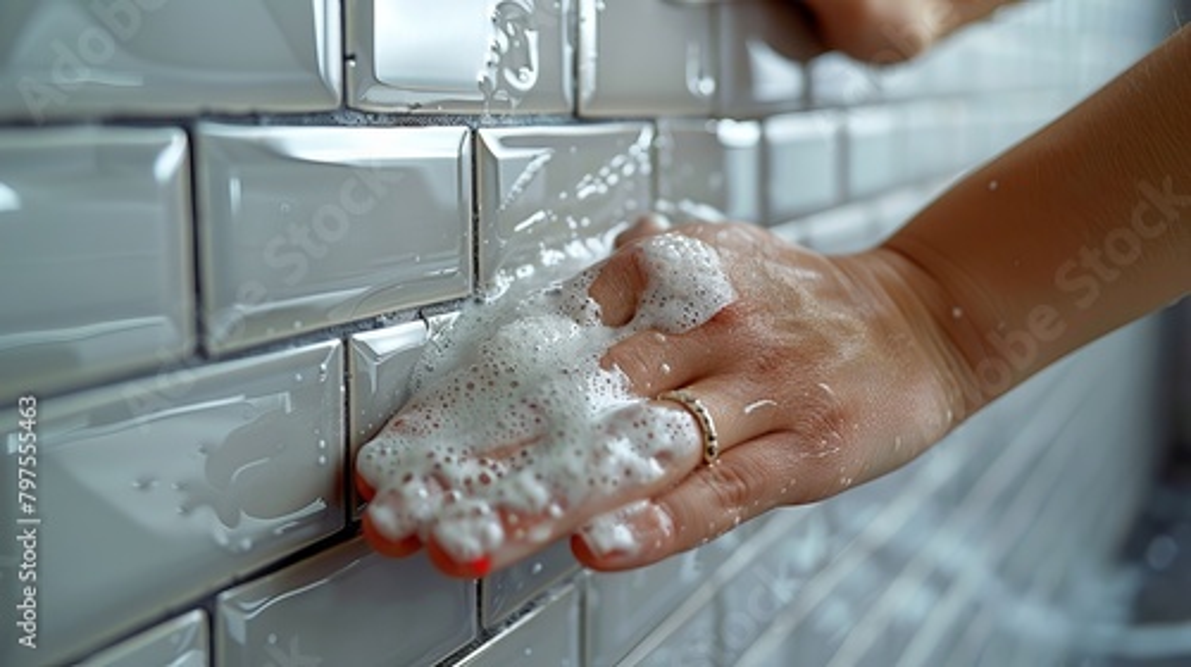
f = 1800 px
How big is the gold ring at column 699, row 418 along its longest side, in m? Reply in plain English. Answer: Best guess, 0.024 m.
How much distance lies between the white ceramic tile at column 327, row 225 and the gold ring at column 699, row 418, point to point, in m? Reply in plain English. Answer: Just about 0.119 m.
